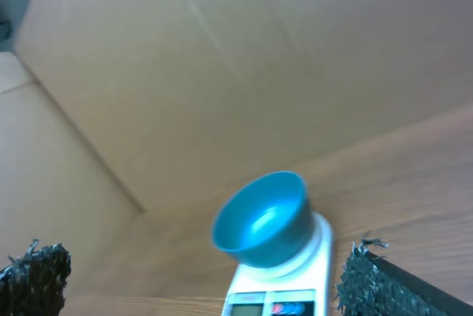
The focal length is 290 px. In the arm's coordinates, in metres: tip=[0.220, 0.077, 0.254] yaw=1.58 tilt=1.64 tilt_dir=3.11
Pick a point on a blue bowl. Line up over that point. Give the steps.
Blue bowl: at (263, 226)
Spot straight below the gripper: below the picture
Offset right in the picture ≈ -0.051 m
Offset up in the picture ≈ 0.349 m
Picture right, in the arm's axes = (cos(yaw), sin(yaw)) = (cos(1.58), sin(1.58)) = (-0.009, 1.000)
Picture up, in the arm's axes = (-sin(yaw), cos(yaw)) = (-1.000, -0.009)
Move = offset right * picture right + offset up * picture up = -0.051 * (-0.009, 1.000) + 0.349 * (-1.000, -0.009) = (-0.349, -0.054) m
Target = tip + move = (0.220, 0.077) + (-0.349, -0.054) = (-0.129, 0.023) m
Distance to move = sqrt((-0.349)^2 + (-0.054)^2) = 0.353 m
Lined up before moving (within 0.02 m)? 0.353 >= 0.02, so no
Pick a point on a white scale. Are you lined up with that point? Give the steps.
White scale: at (285, 289)
Spot straight below the gripper: below the picture
Offset right in the picture ≈ -0.052 m
Offset up in the picture ≈ 0.226 m
Picture right, in the arm's axes = (cos(yaw), sin(yaw)) = (cos(1.58), sin(1.58)) = (-0.009, 1.000)
Picture up, in the arm's axes = (-sin(yaw), cos(yaw)) = (-1.000, -0.009)
Move = offset right * picture right + offset up * picture up = -0.052 * (-0.009, 1.000) + 0.226 * (-1.000, -0.009) = (-0.226, -0.054) m
Target = tip + move = (0.220, 0.077) + (-0.226, -0.054) = (-0.006, 0.023) m
Distance to move = sqrt((-0.226)^2 + (-0.054)^2) = 0.232 m
Lined up (within 0.02 m)? 0.232 >= 0.02, so no
